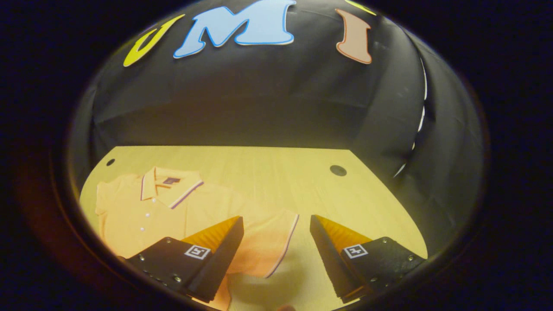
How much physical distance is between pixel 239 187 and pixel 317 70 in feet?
1.300

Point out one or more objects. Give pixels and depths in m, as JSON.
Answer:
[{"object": "wooden table", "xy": [268, 172], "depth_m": 0.336}, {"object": "orange polo shirt", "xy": [173, 211], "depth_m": 0.188}, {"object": "striped cuff", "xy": [286, 247], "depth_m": 0.174}]

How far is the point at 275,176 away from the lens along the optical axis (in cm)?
32.9

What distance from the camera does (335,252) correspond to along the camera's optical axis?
69mm

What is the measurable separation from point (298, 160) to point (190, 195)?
304mm

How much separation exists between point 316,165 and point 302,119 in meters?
0.163

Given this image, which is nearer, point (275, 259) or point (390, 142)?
point (275, 259)

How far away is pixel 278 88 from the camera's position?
0.328 meters

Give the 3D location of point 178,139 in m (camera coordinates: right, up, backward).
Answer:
(-0.342, 0.078, -0.386)

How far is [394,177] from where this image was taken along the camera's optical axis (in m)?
0.449

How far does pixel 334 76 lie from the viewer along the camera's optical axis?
305 mm

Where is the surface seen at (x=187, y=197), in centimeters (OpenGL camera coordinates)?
(-18.3, -8.7, -23.0)

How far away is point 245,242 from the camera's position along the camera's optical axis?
0.174 metres

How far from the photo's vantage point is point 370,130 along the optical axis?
0.416 m

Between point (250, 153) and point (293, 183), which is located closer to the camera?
point (293, 183)

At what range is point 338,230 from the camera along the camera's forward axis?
0.330ft

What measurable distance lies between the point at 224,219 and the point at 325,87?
1.452ft

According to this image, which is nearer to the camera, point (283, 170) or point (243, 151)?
point (283, 170)
